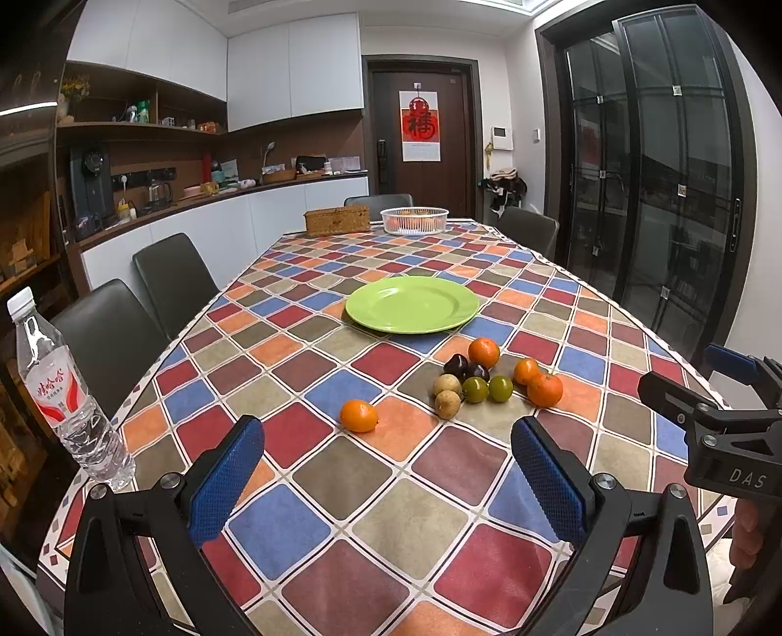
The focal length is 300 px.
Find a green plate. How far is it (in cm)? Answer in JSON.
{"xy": [400, 303], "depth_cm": 52.3}
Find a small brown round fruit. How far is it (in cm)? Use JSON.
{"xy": [446, 402], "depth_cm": 28.5}
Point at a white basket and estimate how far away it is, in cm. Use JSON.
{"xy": [405, 221], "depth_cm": 101.6}
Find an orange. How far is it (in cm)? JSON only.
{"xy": [482, 352], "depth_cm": 34.5}
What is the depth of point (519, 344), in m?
0.40
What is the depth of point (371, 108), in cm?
199.3
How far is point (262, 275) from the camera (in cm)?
75.4
